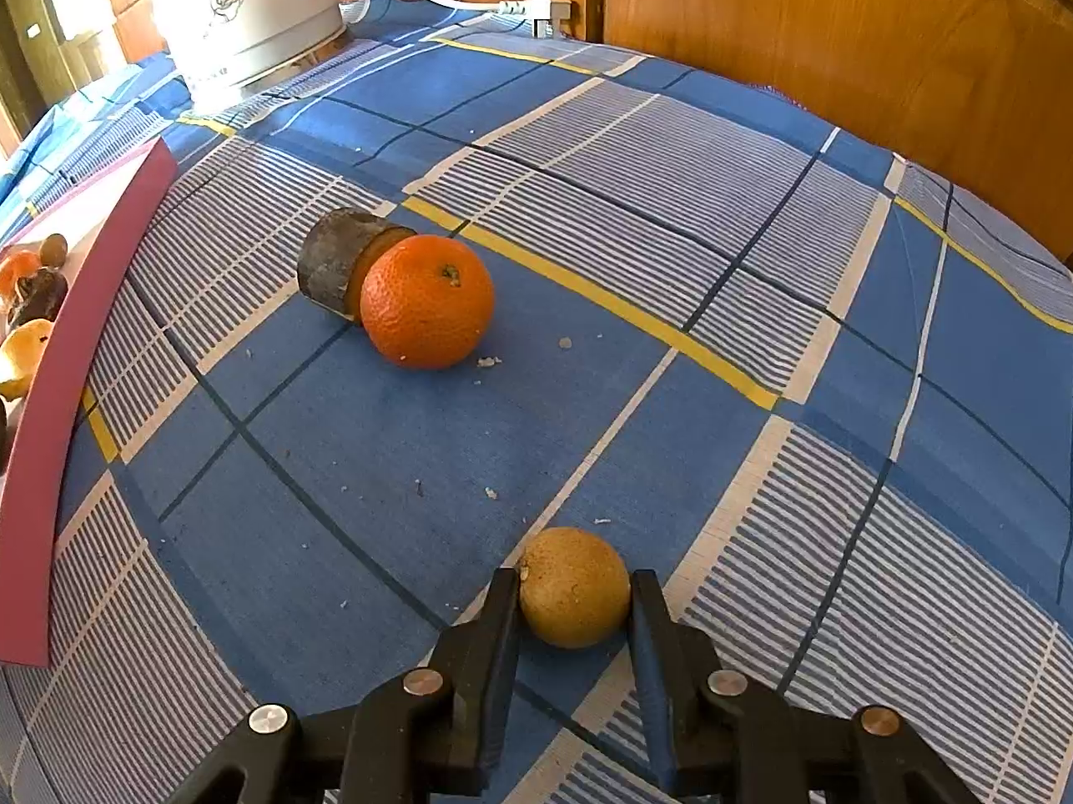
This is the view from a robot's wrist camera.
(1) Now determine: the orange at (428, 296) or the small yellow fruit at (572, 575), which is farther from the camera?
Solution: the orange
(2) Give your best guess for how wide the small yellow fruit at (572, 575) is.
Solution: ~2.3 centimeters
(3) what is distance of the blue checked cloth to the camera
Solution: ~14.0 centimeters
